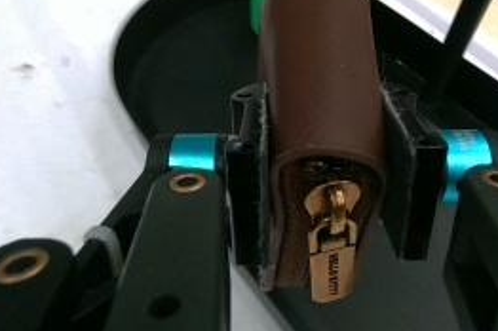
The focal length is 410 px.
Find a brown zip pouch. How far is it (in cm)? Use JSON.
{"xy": [318, 75], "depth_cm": 9.6}
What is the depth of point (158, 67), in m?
0.249
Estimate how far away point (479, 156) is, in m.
0.082
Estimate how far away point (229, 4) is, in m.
0.281
